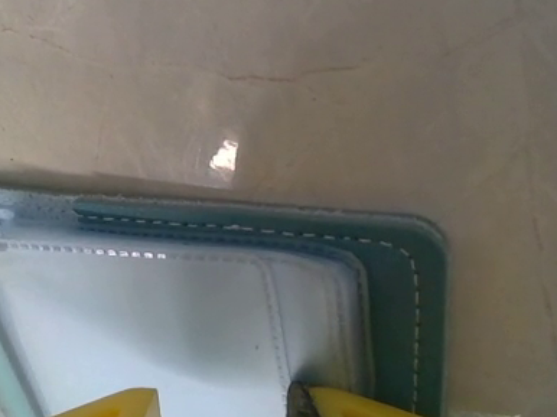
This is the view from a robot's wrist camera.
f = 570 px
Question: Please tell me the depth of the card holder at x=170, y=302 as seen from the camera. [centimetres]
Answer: The card holder at x=170, y=302 sits about 8.9 cm away.

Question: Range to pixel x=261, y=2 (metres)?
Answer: Close to 0.067 m.

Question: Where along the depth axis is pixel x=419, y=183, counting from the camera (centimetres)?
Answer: That's 7.2 cm.

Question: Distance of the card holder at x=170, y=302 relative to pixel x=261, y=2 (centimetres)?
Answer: I'd say 4.8 cm.

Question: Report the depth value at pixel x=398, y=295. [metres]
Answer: 0.078 m.

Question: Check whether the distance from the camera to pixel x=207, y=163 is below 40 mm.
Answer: no

